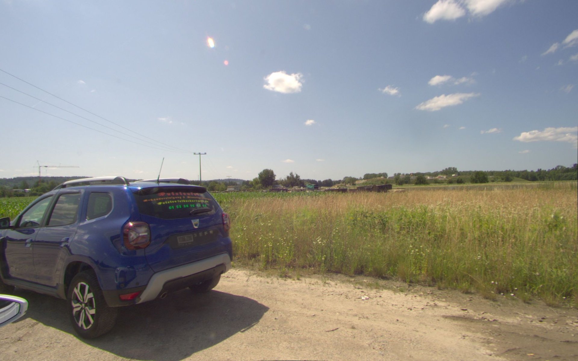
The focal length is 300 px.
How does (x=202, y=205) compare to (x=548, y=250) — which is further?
(x=548, y=250)

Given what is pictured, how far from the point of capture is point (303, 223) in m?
7.57

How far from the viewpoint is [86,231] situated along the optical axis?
3.15 m

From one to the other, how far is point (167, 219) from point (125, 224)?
0.40m

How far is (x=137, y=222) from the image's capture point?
301 cm

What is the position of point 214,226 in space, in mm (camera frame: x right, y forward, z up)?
(-950, 3742, -488)

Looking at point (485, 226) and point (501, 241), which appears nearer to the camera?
point (501, 241)

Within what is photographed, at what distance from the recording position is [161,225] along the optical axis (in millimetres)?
3115

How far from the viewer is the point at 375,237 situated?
6190 mm

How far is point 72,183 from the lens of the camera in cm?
400

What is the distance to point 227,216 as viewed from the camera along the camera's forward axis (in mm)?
4053

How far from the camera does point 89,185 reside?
350 centimetres

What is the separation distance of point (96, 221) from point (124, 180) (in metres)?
0.51

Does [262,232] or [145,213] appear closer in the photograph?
[145,213]

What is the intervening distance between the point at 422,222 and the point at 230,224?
4649 millimetres

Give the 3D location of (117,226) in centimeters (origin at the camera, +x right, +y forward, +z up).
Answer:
(-174, 299, -39)

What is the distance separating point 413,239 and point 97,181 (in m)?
5.22

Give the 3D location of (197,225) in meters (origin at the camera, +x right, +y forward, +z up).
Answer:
(-1.09, 3.49, -0.44)

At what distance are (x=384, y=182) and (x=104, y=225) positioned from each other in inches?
2439

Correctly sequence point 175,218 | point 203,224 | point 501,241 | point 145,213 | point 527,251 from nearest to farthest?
point 145,213
point 175,218
point 203,224
point 501,241
point 527,251

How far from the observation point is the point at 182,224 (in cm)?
334

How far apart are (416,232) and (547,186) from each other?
24.2 meters

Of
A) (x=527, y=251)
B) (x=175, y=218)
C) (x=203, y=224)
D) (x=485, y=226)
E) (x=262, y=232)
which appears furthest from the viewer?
(x=262, y=232)
